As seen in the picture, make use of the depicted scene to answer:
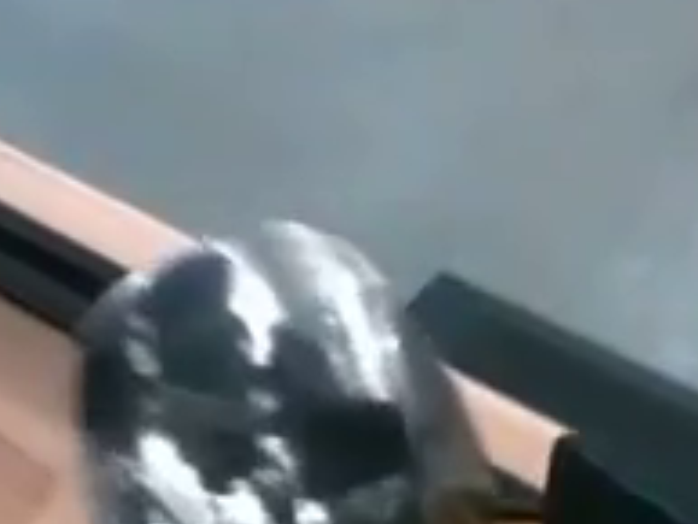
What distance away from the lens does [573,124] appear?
1342mm

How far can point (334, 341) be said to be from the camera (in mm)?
127

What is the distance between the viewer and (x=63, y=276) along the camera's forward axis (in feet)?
1.013

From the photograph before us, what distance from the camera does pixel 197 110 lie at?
1.358 metres

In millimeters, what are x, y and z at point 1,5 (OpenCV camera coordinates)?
(-436, -324, 1440)

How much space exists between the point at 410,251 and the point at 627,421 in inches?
10.67

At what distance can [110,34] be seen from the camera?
55.65 inches

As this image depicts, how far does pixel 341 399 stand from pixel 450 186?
1189mm

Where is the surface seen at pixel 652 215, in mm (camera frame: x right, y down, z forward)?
(301, -47, 1291)

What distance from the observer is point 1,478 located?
0.298 m

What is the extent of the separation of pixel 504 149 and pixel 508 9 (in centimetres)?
18.9

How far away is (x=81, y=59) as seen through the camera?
55.01 inches

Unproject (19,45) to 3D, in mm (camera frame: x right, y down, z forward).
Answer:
(-404, -267, 1409)

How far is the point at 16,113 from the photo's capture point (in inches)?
53.67

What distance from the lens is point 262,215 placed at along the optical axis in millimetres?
1293
